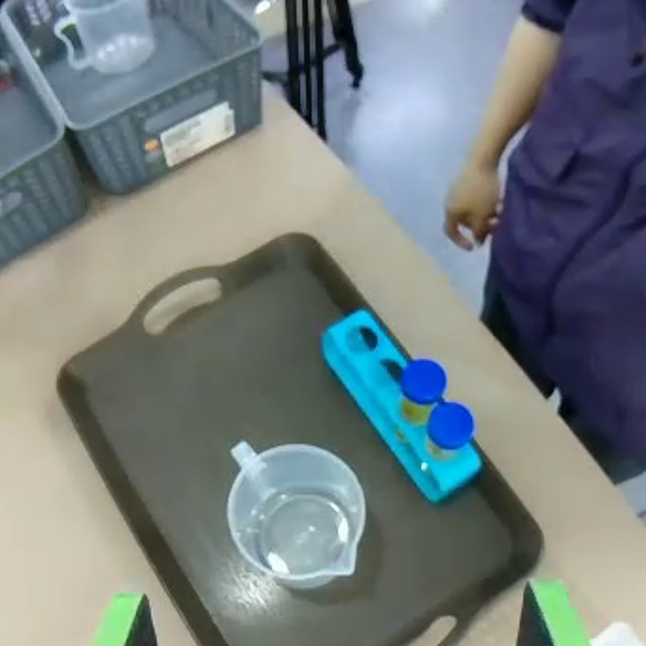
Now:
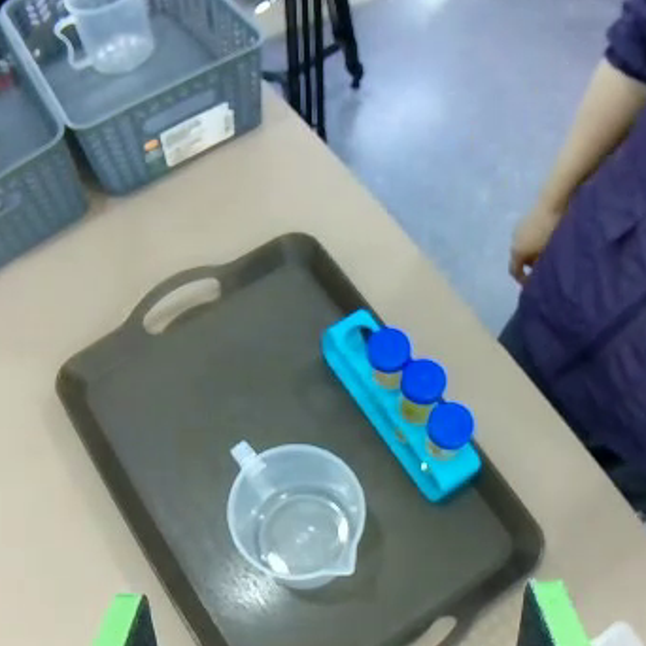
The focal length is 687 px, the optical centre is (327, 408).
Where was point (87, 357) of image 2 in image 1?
[87, 358]
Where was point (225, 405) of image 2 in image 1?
[226, 405]
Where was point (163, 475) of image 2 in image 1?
[163, 475]
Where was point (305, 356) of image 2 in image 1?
[305, 356]
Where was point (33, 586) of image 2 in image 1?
[33, 586]
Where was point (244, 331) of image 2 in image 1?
[244, 331]
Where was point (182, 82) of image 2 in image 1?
[182, 82]
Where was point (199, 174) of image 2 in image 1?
[199, 174]
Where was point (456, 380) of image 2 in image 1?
[456, 380]
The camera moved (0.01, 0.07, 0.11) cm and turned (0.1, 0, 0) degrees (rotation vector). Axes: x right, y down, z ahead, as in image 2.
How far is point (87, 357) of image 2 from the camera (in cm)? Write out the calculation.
Match in image 1: (87, 358)
Lens distortion: too large to triangulate
Estimated depth ~ 62.0 cm
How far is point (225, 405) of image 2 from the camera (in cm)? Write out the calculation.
Match in image 1: (226, 405)
Lens distortion: small
With the camera's turn undone = (226, 405) rotated by (-0.1, 0, 0) degrees = (226, 406)
Shift in x = 226 - 225 = 1 px, too small to triangulate
Estimated depth ~ 62.0 cm
